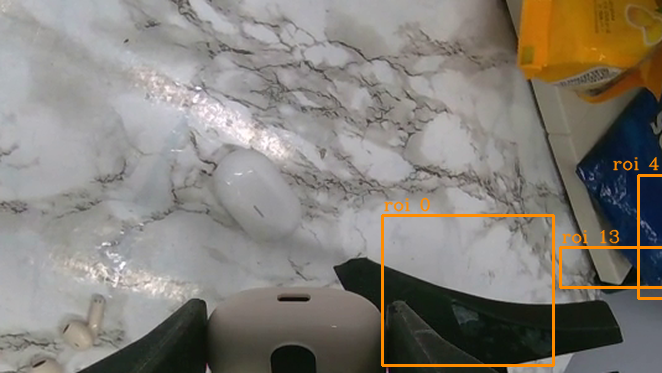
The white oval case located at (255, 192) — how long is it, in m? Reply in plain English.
Approximately 0.065m.
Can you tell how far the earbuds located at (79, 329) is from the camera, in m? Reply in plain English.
It's roughly 0.282m from the lens.
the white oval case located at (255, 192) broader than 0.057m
Nope.
